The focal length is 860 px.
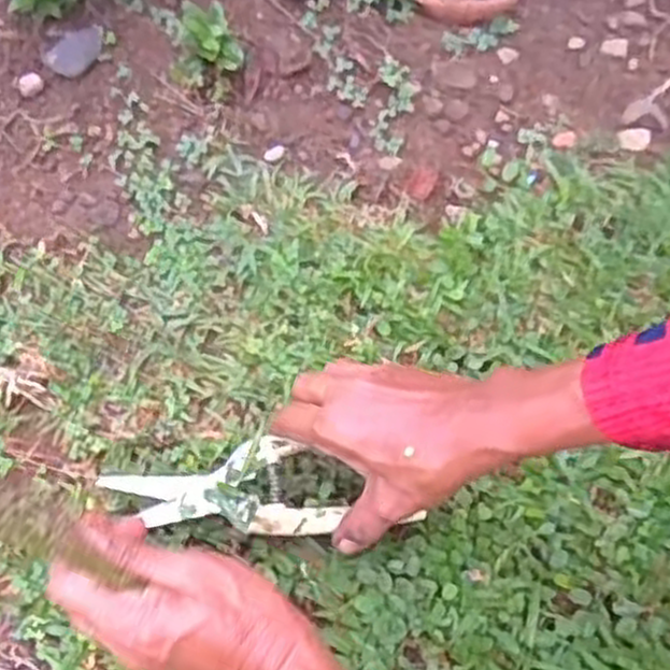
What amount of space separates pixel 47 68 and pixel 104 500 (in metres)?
0.367

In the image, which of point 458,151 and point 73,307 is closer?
point 73,307

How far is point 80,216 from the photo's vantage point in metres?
0.628

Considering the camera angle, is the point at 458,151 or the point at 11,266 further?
the point at 458,151

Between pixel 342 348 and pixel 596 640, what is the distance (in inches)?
9.25

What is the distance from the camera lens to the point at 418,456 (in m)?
0.424

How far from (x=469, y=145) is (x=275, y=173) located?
15.4 centimetres

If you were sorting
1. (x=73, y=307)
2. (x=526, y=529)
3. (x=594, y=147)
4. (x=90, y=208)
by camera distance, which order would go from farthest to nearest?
(x=594, y=147)
(x=90, y=208)
(x=73, y=307)
(x=526, y=529)

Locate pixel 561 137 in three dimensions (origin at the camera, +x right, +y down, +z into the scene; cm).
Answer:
(17.0, -14.8, 70.3)

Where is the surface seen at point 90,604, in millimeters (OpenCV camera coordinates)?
(-107, 118, 358)

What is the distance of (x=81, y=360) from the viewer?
548 millimetres

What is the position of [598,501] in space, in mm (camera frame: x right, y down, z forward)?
(163, 106, 552)

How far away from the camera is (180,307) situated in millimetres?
580

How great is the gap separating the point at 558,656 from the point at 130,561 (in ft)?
0.848

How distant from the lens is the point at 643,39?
30.09 inches

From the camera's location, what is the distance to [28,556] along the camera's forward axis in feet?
1.564

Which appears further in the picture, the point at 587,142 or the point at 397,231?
the point at 587,142

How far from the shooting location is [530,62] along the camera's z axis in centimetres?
74.5

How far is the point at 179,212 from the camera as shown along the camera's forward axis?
626 mm

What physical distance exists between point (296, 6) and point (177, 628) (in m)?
0.556

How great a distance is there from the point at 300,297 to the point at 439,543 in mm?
191

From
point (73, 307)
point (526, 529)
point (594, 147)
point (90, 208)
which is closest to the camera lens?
point (526, 529)

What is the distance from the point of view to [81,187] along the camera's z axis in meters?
0.639
